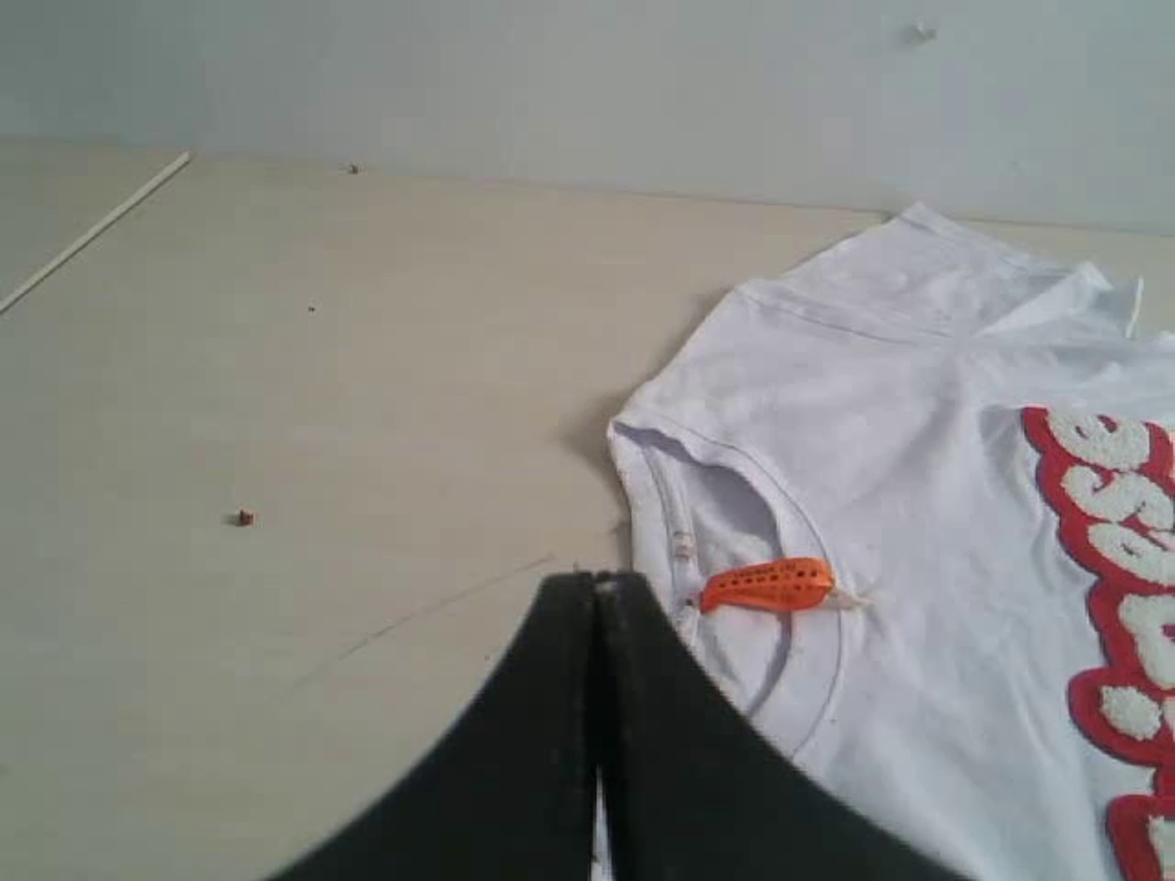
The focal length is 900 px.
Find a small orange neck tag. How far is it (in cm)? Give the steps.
Pixel: (781, 586)
Edge pixels: (707, 585), (834, 585)
Size in pixels = 834 - 707 = 127 px
Real size: about 4.6 cm
Distance from the camera = focal length * real size / size in pixels = 900 * 4.6 / 127 = 32.6 cm
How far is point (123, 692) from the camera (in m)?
0.31
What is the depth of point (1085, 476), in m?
0.42
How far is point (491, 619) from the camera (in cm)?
33.8
